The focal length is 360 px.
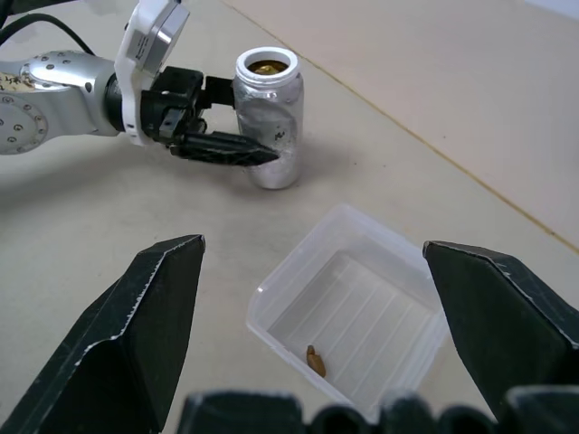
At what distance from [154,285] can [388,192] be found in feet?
0.95

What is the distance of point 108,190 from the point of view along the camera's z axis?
1.114ft

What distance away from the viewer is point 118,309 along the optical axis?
6.2cm

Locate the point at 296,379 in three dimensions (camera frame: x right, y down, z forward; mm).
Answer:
(8, 107, 234)

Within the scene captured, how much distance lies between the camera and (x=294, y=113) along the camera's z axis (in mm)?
285

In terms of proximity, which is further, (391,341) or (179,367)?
(391,341)

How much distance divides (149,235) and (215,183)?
0.252 feet

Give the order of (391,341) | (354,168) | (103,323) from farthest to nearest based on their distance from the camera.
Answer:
(354,168) > (391,341) > (103,323)

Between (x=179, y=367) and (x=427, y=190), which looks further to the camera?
(x=427, y=190)

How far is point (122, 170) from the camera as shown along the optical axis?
13.90 inches

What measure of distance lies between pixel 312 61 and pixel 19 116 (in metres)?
0.34

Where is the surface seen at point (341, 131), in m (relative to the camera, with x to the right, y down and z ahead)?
(0.061, -0.090, 0.382)

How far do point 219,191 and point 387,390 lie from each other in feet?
0.70

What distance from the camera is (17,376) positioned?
23.9cm

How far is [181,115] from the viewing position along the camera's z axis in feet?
0.87

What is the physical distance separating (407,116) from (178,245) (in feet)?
1.21

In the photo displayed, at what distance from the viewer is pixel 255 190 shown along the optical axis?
0.33m

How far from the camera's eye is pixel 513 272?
0.232 ft

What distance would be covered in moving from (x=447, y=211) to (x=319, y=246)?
120mm

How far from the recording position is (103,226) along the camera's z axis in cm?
31.4

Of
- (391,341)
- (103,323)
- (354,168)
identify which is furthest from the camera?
(354,168)

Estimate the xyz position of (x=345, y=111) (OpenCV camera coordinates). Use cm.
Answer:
(6.8, -11.7, 40.2)

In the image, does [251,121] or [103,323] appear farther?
[251,121]
